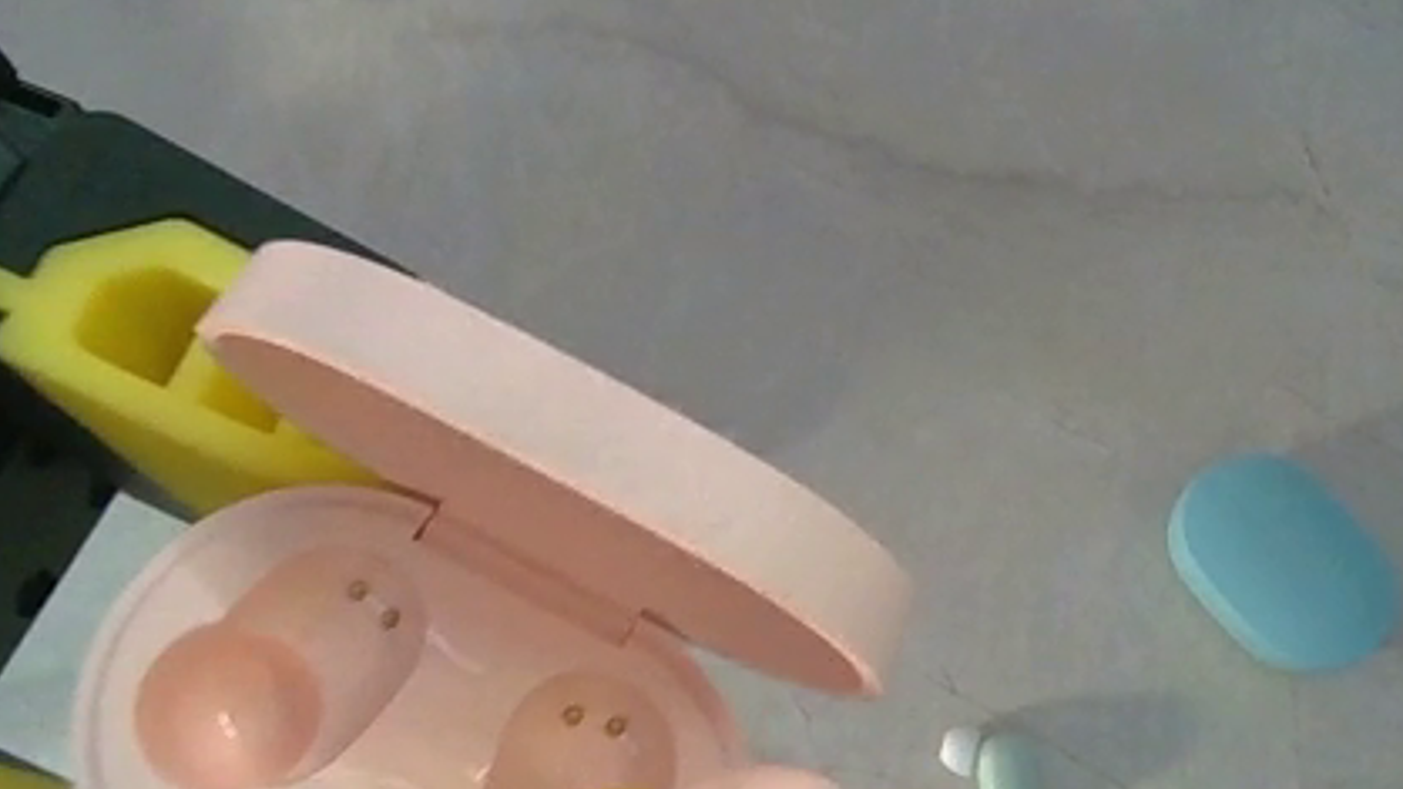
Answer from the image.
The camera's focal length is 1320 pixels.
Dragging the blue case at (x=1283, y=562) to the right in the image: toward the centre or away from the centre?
Away from the centre.

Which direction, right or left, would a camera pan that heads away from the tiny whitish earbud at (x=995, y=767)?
Left.

